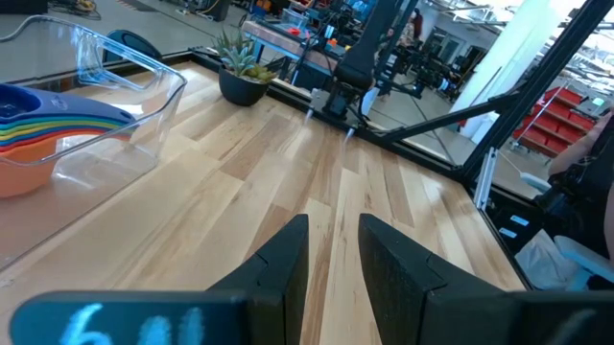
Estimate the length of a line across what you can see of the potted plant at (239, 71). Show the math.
Physical size ≈ 13.5 cm
Endpoints: (217, 43), (259, 97)
Size in pixels = √((259 - 217)² + (97 - 43)²) = 68 px
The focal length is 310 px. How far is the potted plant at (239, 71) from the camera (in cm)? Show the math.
Distance = focal length · physical size / size in pixels = 310 · 13.5 / 68 = 61.5 cm
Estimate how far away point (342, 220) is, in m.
0.43
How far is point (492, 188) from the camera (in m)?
0.80
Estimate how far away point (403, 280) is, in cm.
7.0
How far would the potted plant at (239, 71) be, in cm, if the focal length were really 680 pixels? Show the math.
Distance = focal length · physical size / size in pixels = 680 · 13.5 / 68 = 135.0 cm
